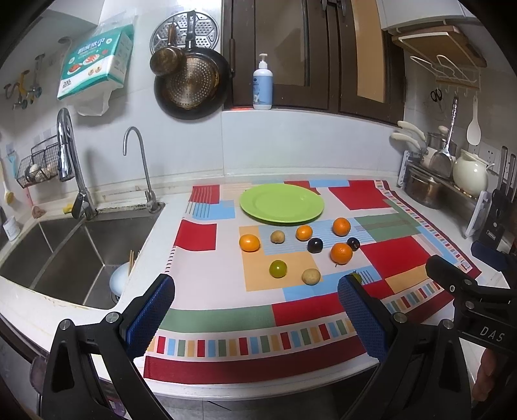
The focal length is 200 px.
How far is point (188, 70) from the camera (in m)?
0.396
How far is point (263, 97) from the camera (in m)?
0.508
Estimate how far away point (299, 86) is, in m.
0.548
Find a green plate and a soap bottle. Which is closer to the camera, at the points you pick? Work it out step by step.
Green plate: pixel (277, 203), depth ≈ 52.6 cm
Soap bottle: pixel (262, 76), depth ≈ 46.9 cm
Depths: 46.9 < 52.6
Closer to the camera: soap bottle
